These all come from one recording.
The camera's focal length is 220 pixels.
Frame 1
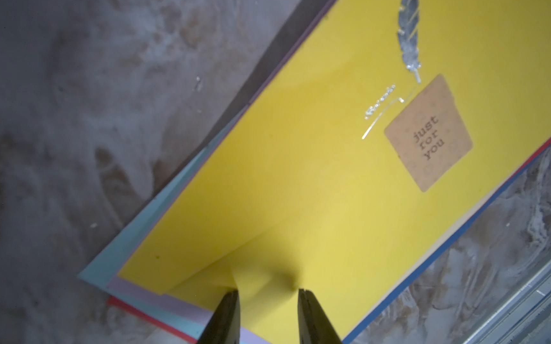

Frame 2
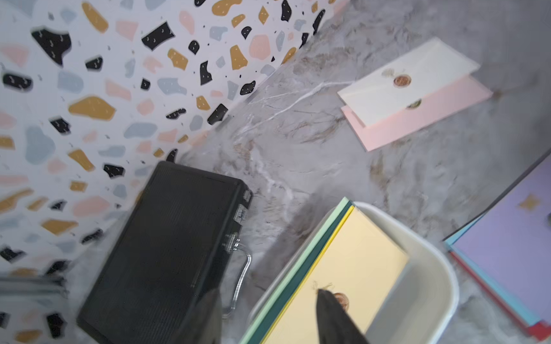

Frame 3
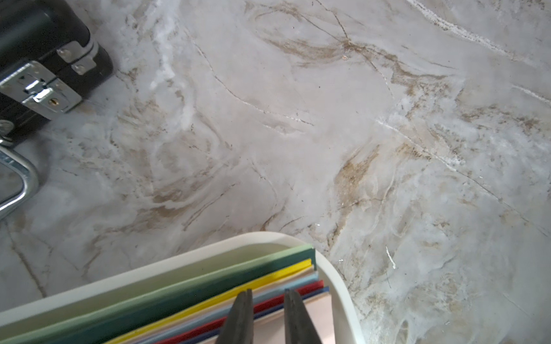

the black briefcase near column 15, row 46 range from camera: 124 millimeters
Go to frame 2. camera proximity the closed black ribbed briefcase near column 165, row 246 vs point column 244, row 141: the closed black ribbed briefcase near column 165, row 246
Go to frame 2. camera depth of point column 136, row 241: 361 millimeters
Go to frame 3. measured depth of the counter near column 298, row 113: 201 millimeters
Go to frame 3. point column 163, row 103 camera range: 188 millimeters
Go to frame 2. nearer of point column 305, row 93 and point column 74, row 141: point column 74, row 141
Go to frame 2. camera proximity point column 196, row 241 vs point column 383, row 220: point column 383, row 220
